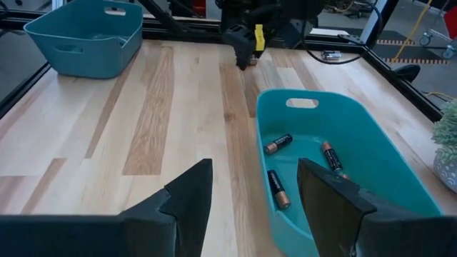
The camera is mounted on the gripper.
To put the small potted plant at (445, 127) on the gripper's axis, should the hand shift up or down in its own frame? The gripper should go down.
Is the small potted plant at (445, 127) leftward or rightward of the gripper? Pretty sure it's right.
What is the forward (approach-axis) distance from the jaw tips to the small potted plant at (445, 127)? 0.192 metres from the fingertips.
